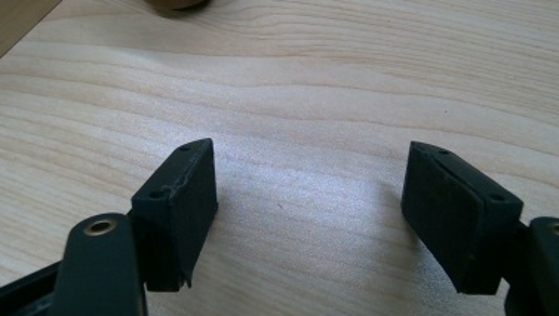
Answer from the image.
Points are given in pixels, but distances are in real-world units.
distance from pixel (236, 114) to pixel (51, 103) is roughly 7.4cm
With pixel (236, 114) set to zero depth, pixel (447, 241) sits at -4.9cm.
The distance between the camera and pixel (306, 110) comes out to 12.5cm.
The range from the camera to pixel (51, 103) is 12.7cm.
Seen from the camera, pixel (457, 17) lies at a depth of 15.0cm.
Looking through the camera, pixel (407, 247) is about 10.0cm away.
